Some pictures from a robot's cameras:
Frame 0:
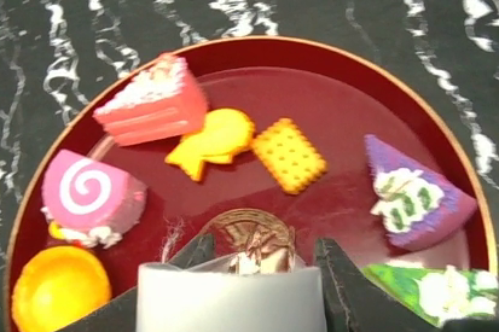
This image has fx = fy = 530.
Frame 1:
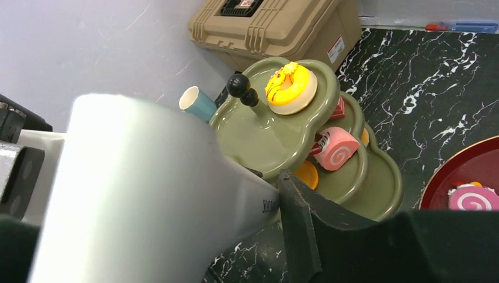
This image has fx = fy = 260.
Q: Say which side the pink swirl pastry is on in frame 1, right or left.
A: Right
